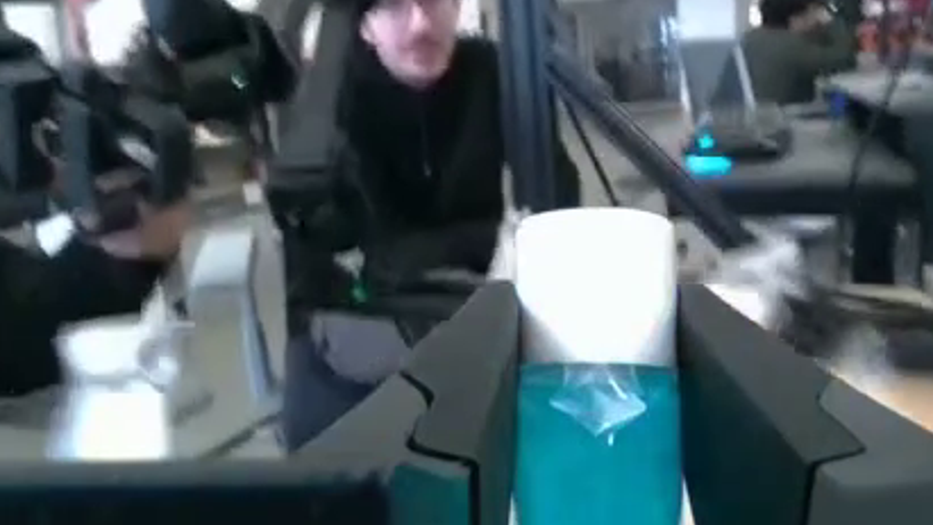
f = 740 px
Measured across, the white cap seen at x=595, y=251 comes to 2.1 cm.
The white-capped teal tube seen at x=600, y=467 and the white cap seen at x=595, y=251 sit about 2.6 cm from each other.
